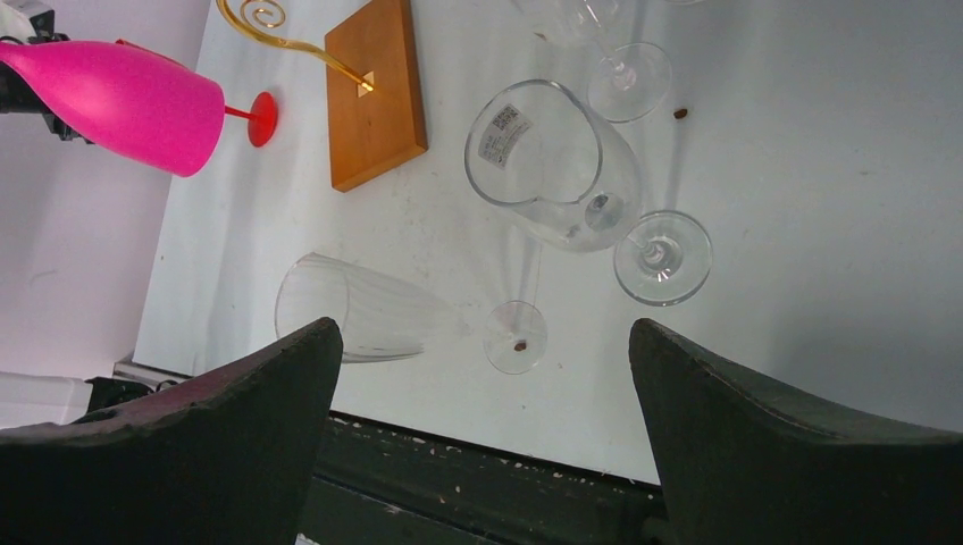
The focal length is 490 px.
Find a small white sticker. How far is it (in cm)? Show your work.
Location: (510, 124)
Edge pixels: (487, 159), (519, 111)
Size in pixels = sqrt((519 - 487)^2 + (159 - 111)^2) = 58 px
True size ≈ 2.2 cm
Distance from the camera = focal length * true size / size in pixels = 490 * 2.2 / 58 = 18.6 cm
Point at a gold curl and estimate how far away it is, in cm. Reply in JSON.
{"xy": [245, 27], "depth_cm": 44.0}
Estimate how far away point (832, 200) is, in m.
0.303
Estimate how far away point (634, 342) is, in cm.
14.7
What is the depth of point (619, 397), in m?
0.349
